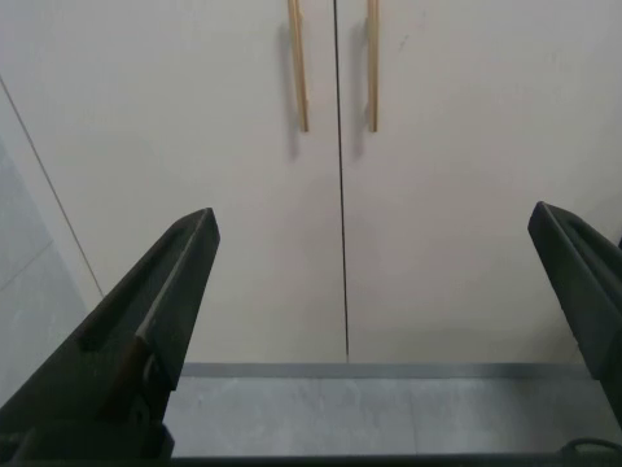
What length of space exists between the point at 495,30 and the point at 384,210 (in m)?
0.260

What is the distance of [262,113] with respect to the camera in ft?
1.722

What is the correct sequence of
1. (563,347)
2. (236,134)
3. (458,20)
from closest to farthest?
(458,20) < (236,134) < (563,347)

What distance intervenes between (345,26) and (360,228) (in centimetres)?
27.2

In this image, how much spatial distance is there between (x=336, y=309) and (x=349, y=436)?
0.279m

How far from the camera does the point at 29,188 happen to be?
617 millimetres

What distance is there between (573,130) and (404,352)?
0.469 metres

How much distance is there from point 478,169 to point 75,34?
1.661 ft

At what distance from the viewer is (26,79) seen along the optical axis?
0.525m

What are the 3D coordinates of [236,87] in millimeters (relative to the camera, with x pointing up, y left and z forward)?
(173, 87, 508)

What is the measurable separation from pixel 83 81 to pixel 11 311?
0.326m

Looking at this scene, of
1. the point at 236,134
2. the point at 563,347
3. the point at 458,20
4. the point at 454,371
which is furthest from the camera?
the point at 454,371

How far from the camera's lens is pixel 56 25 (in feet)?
1.591

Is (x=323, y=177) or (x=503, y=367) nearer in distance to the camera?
(x=323, y=177)

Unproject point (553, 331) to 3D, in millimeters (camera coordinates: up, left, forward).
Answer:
(-174, -433, 707)

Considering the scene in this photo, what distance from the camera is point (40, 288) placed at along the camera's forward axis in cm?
64.7

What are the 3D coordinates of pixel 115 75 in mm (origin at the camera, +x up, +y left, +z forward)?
(186, 229, 513)

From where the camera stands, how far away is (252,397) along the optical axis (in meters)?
0.885

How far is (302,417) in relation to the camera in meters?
0.841

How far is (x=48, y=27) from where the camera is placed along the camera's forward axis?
48.8cm

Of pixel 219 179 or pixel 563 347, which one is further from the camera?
pixel 563 347

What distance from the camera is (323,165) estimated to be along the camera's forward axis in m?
0.559
